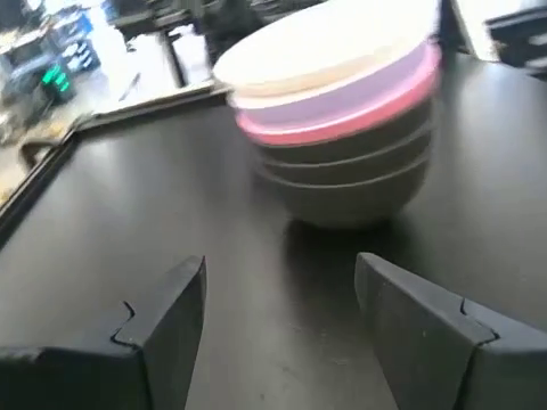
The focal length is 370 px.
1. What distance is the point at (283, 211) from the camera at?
15.0 inches.
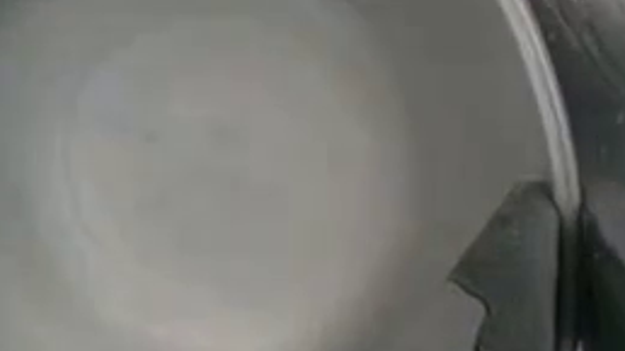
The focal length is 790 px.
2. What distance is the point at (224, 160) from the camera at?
6.0 inches.
